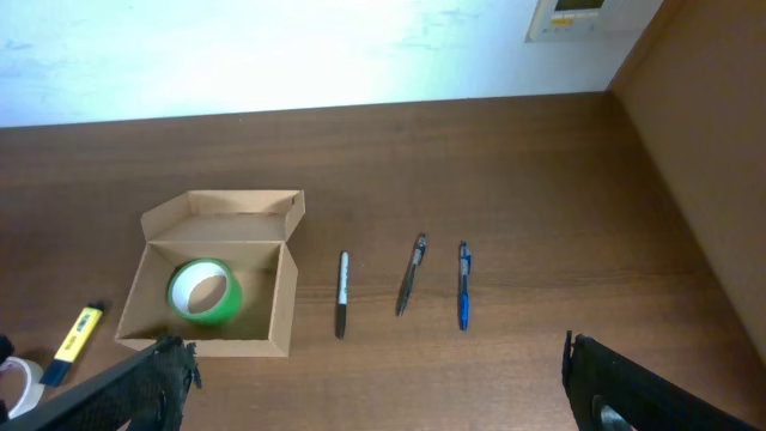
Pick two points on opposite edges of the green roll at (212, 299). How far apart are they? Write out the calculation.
True span ≈ 10.1 cm
Edge pixels: (181, 268), (230, 317)
Span in the image = √((230 − 181)² + (317 − 268)²) = 69 px
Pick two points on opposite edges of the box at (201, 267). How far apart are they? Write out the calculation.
True span ≈ 21.1 cm
Edge pixels: (140, 261), (296, 278)
Span in the image = √((296 − 140)² + (278 − 261)²) = 157 px
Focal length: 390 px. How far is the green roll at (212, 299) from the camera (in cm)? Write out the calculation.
Distance from the camera = focal length × true span ÷ span in the image = 390 × 10.1 ÷ 69 = 57.1 cm
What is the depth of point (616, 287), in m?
0.597
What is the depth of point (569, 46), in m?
0.718
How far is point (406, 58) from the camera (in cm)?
71.8
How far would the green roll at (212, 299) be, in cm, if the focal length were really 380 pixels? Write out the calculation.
Distance from the camera = focal length × true span ÷ span in the image = 380 × 10.1 ÷ 69 = 55.6 cm
